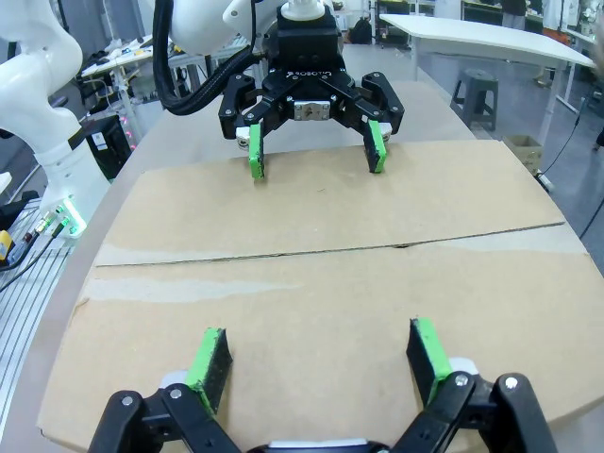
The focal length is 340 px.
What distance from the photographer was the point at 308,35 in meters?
0.248

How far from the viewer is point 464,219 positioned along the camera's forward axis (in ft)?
0.701

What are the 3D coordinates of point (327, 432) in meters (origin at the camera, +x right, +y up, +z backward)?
(0.010, -0.078, -0.119)

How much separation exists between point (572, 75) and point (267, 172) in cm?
445.5

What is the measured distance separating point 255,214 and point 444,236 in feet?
0.417

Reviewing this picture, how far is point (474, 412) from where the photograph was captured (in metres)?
0.084

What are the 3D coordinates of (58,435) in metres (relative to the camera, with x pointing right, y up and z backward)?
(-0.121, -0.100, -0.117)

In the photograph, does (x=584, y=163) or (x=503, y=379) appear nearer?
(x=503, y=379)

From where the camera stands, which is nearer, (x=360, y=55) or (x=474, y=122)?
(x=474, y=122)

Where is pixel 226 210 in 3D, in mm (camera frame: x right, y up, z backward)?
(-55, 17, -242)

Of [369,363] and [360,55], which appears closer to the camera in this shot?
[369,363]

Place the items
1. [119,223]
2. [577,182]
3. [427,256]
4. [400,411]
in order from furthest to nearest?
[577,182] → [119,223] → [427,256] → [400,411]

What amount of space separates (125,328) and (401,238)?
16.9 cm

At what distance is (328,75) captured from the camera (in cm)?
27.6

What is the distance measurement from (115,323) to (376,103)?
0.262m

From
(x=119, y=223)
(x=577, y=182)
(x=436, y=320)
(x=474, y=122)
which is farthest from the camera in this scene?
(x=474, y=122)

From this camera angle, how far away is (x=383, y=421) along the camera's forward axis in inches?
4.74

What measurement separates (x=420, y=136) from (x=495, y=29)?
4.872 feet

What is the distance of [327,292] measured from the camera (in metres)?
0.183

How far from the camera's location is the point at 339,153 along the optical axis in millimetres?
283

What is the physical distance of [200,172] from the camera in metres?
0.284

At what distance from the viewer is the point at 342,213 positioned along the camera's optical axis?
0.228m

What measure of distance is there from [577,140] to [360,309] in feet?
10.229
